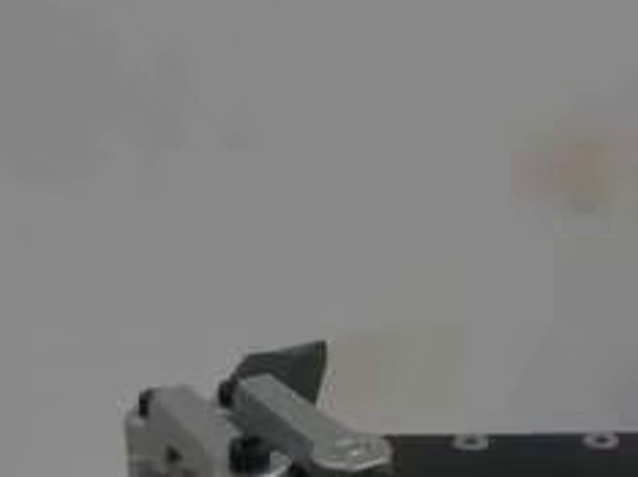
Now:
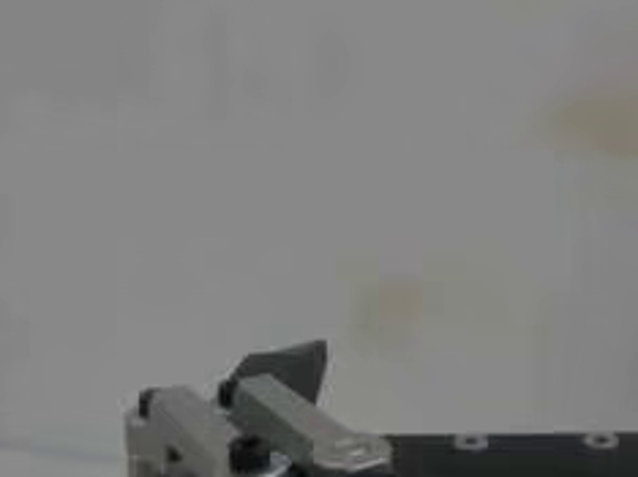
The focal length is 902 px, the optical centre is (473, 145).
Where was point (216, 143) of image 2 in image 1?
[179, 201]
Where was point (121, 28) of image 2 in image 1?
[83, 85]
